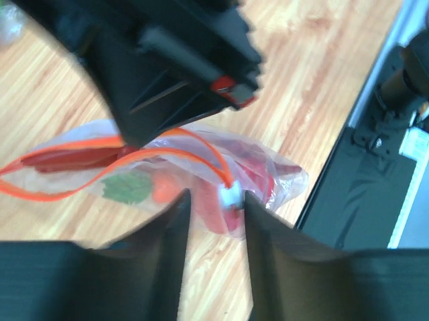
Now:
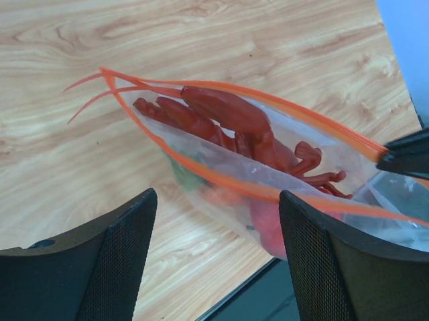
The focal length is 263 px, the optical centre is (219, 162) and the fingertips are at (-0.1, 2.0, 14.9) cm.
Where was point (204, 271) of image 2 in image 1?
[239, 258]
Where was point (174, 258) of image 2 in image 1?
[207, 261]
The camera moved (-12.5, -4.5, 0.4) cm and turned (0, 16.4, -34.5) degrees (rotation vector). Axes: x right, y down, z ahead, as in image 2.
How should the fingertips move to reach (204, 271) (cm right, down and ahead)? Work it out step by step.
Same point in image 1: (239, 258)
Lens distortion: small
Without the rotation = (239, 258) rotated by (0, -16.4, 34.5) degrees = (106, 234)
Parallax in x = 106 - 204 = -98 px
Pixels from centre = 106 - 219 = -113 px
Depth = (focal length * move right - pixels from centre * move ahead) / parallax = (263 * (-12.5) - (-113) * 0.4) / (-98) = (-3287.5 - (-45.2)) / (-98) = -3242.3 / (-98) = 33.1 cm
Right of the camera = (x - centre x) * depth / focal length = (204 - 219) * 33.1 / 263 = -1.9 cm
Down from the camera = (y - centre y) * depth / focal length = (271 - 162) * 33.1 / 263 = 13.7 cm
Offset = (right, down, depth) - fingertips = (-1.9, 13.7, 33.1) - (-0.1, 2.0, 14.9) = (-1.8, 11.7, 18.2) cm
Between the fingers? no
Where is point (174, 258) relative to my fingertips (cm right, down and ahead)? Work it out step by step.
Same point in image 1: (207, 261)
Lens distortion: small
Without the rotation = (207, 261) rotated by (0, -16.4, 34.5) degrees = (72, 220)
Parallax in x = 72 - 174 = -102 px
Pixels from centre = 72 - 219 = -147 px
Depth = (focal length * move right - pixels from centre * move ahead) / parallax = (263 * (-12.5) - (-147) * 0.4) / (-102) = (-3287.5 - (-58.8)) / (-102) = -3228.7 / (-102) = 31.7 cm
Right of the camera = (x - centre x) * depth / focal length = (174 - 219) * 31.7 / 263 = -5.4 cm
Down from the camera = (y - centre y) * depth / focal length = (258 - 162) * 31.7 / 263 = 11.6 cm
Offset = (right, down, depth) - fingertips = (-5.4, 11.6, 31.7) - (-0.1, 2.0, 14.9) = (-5.3, 9.6, 16.8) cm
Between the fingers? no
